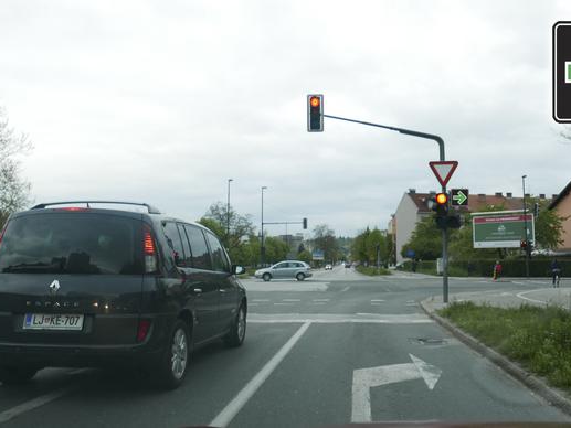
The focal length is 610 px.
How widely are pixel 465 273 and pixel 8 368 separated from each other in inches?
2293

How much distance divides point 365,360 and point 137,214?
3784 millimetres

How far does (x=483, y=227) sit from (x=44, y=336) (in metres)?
58.8

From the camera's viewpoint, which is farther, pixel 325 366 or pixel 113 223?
pixel 325 366

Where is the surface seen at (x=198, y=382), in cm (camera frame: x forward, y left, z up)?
(671, 95, -183)

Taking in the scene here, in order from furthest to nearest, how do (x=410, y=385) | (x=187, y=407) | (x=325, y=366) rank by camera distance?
(x=325, y=366) > (x=410, y=385) > (x=187, y=407)

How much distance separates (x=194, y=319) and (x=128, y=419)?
6.47 feet

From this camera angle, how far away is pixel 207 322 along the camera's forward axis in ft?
24.8

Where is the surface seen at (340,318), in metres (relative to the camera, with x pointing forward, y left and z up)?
(14.62, -1.32, -2.50)

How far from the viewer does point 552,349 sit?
7.23 m

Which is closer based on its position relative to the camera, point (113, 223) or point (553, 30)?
point (553, 30)

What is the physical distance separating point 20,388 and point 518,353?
19.0 ft

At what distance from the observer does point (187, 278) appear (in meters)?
6.81

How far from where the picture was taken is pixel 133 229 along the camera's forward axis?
20.4 ft

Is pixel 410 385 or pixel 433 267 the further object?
pixel 433 267

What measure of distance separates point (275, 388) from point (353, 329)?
6040 mm

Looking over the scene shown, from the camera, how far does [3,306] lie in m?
6.01

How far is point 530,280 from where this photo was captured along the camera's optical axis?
47715 millimetres

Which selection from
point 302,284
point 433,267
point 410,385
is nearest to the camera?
point 410,385

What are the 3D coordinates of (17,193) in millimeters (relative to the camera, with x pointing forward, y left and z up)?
(43789, 18769, 1430)

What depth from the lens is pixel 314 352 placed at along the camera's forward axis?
897 centimetres

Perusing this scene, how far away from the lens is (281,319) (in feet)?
47.2

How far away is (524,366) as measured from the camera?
710 centimetres
